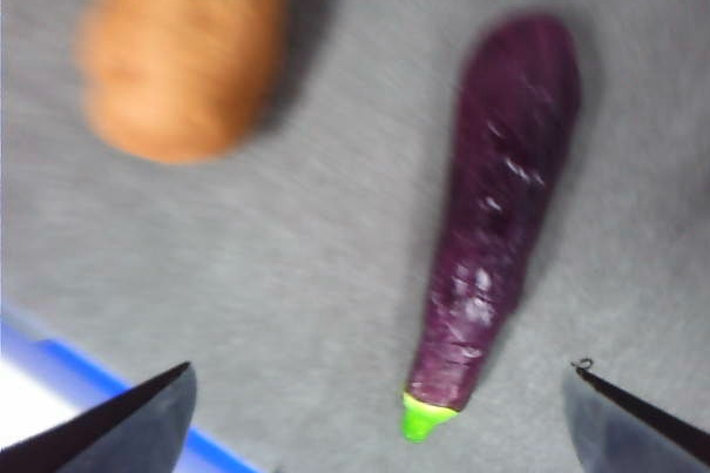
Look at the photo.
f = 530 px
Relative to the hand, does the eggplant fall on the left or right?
right
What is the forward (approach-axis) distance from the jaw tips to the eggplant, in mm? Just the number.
69
